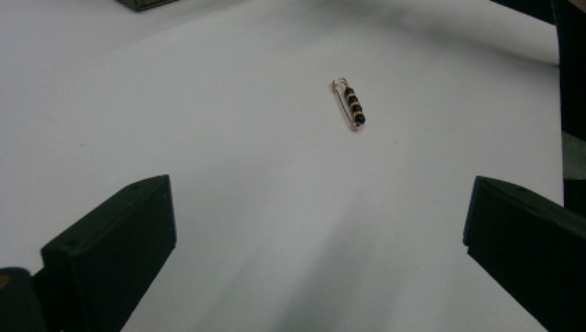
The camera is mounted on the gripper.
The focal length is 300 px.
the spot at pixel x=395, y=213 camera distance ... 6.9 inches
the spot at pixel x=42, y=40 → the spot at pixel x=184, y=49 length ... 3.7 inches
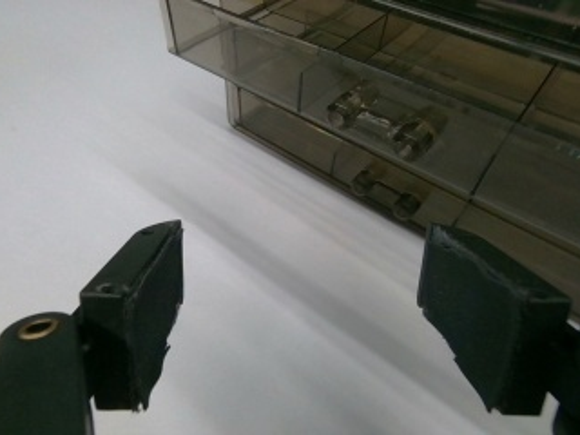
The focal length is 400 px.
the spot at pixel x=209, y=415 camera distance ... 6.1 inches
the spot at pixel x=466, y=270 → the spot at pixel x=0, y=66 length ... 14.9 inches
